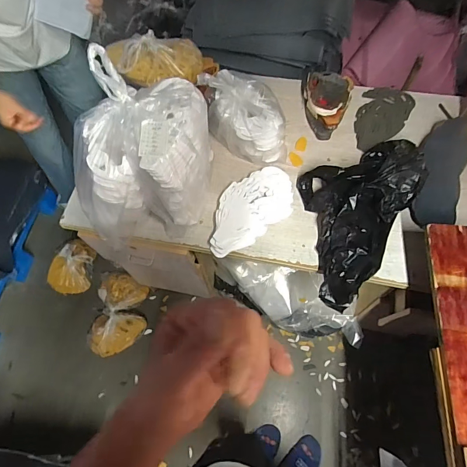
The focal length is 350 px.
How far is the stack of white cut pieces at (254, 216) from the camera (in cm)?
83.5
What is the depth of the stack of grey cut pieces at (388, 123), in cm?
97.0
